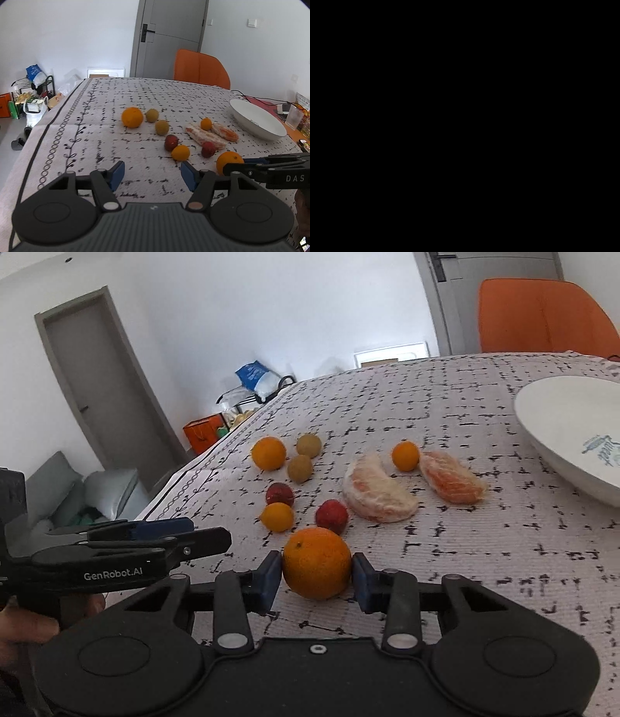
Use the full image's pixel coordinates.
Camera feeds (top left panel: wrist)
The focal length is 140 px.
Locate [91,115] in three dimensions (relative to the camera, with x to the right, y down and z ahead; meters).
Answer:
(-0.125, -0.027, 0.268)

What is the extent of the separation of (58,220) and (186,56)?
93.4 centimetres

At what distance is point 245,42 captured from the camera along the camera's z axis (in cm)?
92.7

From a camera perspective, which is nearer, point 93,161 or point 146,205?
point 146,205

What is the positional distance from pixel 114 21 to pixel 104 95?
1.470 meters

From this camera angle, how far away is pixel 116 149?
0.673 feet

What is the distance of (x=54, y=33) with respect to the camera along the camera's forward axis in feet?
3.628

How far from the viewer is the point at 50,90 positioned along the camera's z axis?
56.02 inches

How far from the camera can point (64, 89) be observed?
1345 mm

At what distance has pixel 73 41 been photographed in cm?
125.6

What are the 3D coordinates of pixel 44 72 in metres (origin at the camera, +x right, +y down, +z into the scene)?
(-1.390, -0.722, 1.330)

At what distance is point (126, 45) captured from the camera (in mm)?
1458

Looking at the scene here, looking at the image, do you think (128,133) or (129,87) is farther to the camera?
(129,87)

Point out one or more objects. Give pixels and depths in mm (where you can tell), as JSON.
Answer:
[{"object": "rack", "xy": [49, 78], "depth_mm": 1378}, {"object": "patterned tablecloth", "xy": [96, 139], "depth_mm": 216}, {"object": "orange chair", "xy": [200, 70], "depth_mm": 886}, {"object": "glass", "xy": [294, 117]}, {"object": "small orange", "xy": [180, 152], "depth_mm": 198}]

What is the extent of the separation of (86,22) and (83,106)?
1.577 meters

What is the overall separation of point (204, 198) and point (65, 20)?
1940mm

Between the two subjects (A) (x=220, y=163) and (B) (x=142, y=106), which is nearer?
(A) (x=220, y=163)

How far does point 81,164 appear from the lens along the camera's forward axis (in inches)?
6.66
